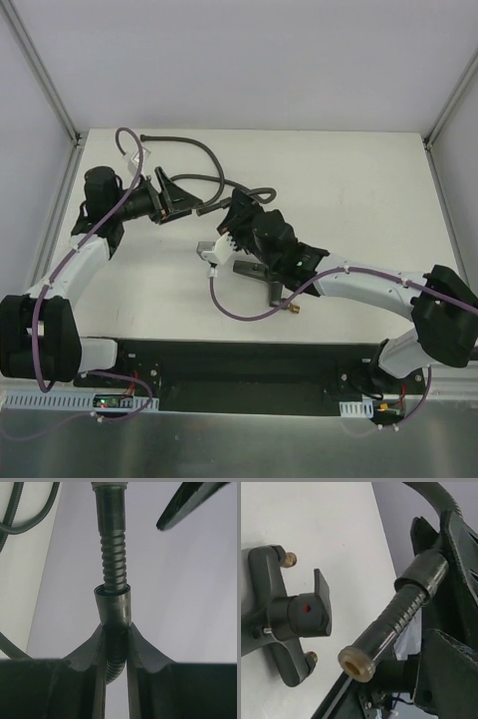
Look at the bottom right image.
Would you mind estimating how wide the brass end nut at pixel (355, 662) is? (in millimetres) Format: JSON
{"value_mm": 17}

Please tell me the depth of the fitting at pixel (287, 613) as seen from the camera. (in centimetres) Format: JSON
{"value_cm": 38.5}

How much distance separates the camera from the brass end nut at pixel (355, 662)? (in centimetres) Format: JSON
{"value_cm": 15.1}

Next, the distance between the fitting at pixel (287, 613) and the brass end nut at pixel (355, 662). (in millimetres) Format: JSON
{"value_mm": 241}

